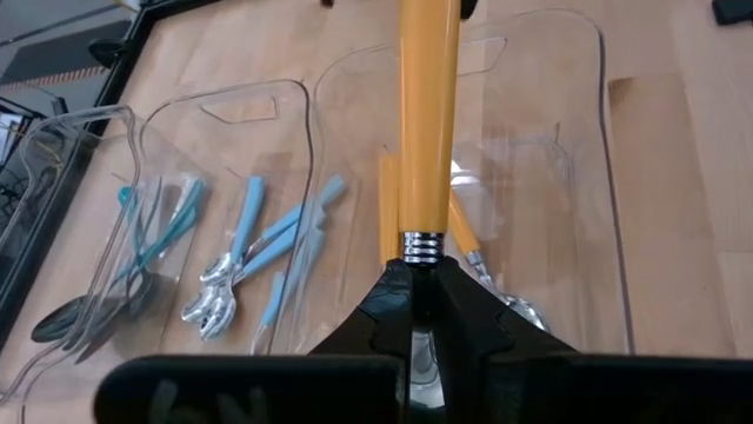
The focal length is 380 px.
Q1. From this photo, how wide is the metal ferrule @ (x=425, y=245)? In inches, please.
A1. 0.4

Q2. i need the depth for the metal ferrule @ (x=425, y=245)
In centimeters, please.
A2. 10.6

